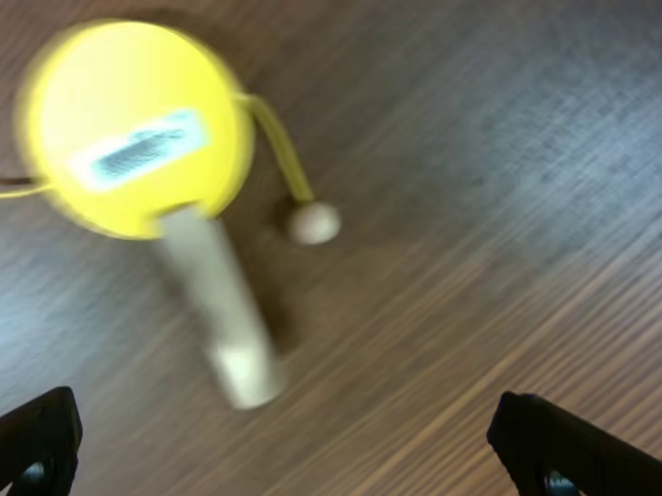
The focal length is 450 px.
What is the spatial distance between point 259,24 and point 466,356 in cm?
11.9

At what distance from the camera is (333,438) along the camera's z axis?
153 mm

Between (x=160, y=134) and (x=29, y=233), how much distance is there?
0.05 meters

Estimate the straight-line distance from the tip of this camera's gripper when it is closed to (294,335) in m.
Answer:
0.04

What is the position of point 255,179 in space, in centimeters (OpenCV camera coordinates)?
(-2.0, -1.8, 12.0)

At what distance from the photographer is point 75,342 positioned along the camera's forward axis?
0.409ft

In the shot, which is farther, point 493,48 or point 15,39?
point 493,48

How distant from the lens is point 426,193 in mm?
131

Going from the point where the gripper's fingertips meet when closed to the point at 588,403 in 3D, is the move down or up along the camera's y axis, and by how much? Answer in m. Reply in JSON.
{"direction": "down", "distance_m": 0.022}

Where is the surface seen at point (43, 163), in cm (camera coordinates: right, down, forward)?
(-6.6, -2.0, 9.8)

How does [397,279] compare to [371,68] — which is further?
[397,279]

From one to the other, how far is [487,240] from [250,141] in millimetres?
77

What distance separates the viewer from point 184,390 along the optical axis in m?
0.14

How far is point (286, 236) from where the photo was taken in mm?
127

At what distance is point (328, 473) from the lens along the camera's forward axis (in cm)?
15.7

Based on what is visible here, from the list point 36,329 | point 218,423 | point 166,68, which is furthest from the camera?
point 218,423

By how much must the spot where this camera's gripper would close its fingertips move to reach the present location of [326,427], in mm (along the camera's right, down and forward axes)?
(5, 26, 56)

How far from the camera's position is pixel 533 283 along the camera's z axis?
0.485ft

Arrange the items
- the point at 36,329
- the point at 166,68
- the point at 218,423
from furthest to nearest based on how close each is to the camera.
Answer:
the point at 218,423, the point at 36,329, the point at 166,68

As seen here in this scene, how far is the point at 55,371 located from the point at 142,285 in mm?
38

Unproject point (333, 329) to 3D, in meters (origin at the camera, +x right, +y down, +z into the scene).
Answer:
(0.000, 0.025, 0.140)

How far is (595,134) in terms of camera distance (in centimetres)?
13.5

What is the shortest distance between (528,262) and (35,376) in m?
0.15

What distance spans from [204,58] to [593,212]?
0.12 m

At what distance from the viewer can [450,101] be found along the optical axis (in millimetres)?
124

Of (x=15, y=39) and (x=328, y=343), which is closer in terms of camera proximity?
(x=15, y=39)

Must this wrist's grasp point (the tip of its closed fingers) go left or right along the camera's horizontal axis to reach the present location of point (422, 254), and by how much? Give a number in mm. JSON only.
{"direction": "right", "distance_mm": 34}
